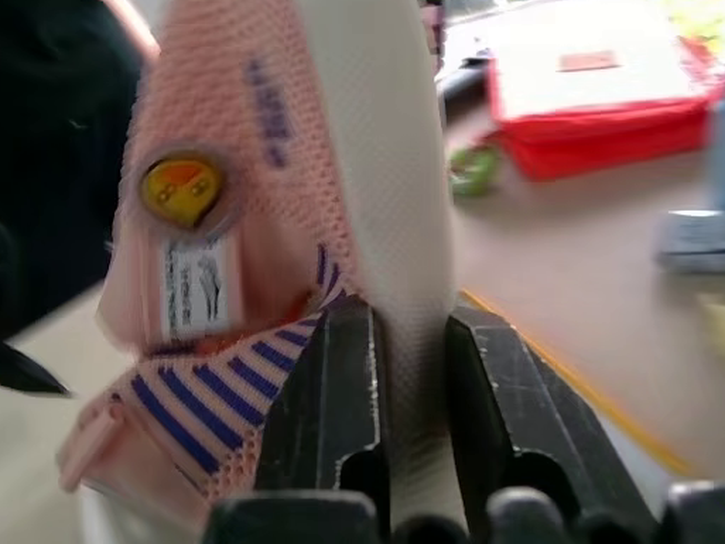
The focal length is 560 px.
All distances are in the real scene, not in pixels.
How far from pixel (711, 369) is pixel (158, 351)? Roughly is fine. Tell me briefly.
Looks like 269 millimetres.
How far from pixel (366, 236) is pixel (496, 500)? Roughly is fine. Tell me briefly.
Looks like 43 millimetres.
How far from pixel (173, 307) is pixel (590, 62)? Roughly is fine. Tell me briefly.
Looks like 491 millimetres.
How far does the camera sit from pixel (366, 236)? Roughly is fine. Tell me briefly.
The depth is 87 millimetres.
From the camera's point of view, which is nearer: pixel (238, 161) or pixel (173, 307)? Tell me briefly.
That would be pixel (238, 161).
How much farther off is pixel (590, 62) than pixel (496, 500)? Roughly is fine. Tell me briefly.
by 459 millimetres
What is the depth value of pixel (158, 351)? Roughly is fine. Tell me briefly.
It's about 163 millimetres away.
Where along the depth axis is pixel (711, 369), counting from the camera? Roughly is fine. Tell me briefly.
That's 282 millimetres.
